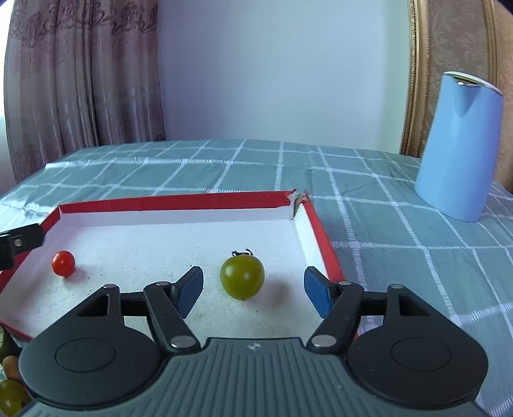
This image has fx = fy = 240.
Q: If a lamp at the camera lit two equally pale objects, which would get less light, the blue jug seen at (x=455, y=177) or the small red tomato seen at (x=63, y=264)?
A) the small red tomato
B) the blue jug
A: B) the blue jug
Q: Explaining to a person looking back at the camera: is the blue jug seen at (x=455, y=177) on their left or right relative to the green tomato seen at (x=243, y=274)?
A) right
B) left
A: B) left
Q: Moving straight from the camera at a steady speed, which of the blue jug seen at (x=455, y=177) or the small red tomato seen at (x=63, y=264) would be reached later?
A) the blue jug
B) the small red tomato
A: A) the blue jug
Q: If the blue jug seen at (x=455, y=177) were pushed toward the left edge of the photo, would it get horizontally farther from the small red tomato seen at (x=63, y=264)?
A) no
B) yes
A: A) no
Q: A mislabeled point sits on the green tomato seen at (x=243, y=274) although it was supposed to mark the small red tomato seen at (x=63, y=264). Is the mistake an offset to the right or left?
A) left
B) right
A: B) right
